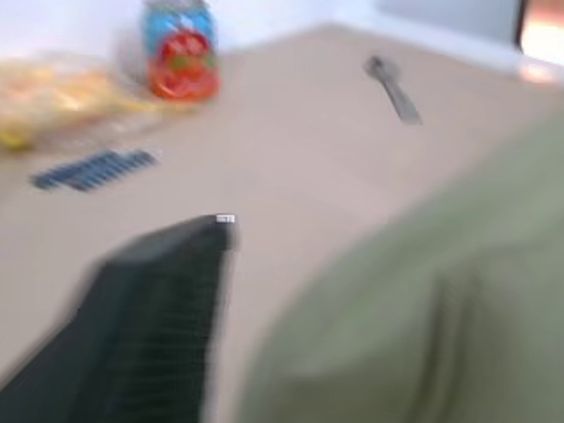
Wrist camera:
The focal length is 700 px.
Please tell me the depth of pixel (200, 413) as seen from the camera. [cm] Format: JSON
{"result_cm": 8.8}
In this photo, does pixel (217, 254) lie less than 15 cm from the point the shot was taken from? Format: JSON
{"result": true}
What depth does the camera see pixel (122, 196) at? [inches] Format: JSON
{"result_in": 20.1}
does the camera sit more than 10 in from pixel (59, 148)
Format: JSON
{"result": true}
